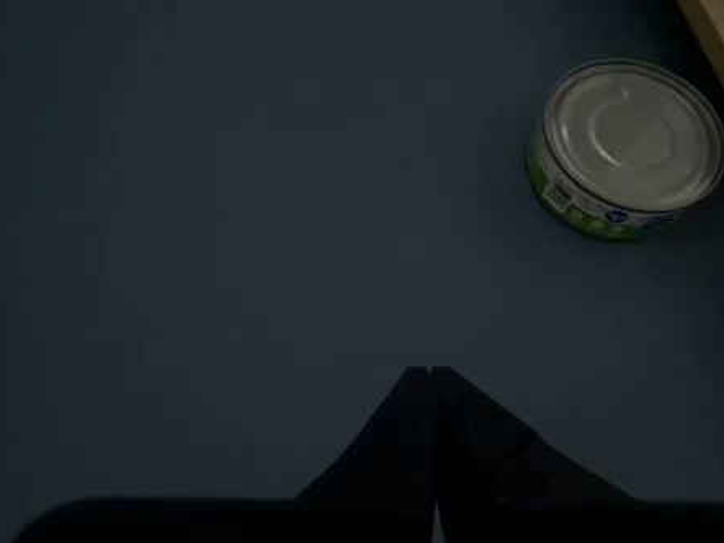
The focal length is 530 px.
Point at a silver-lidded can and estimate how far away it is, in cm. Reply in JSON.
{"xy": [628, 148], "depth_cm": 24.1}
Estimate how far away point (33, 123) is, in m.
0.28
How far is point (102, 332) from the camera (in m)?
0.24
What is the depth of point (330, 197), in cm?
26.7
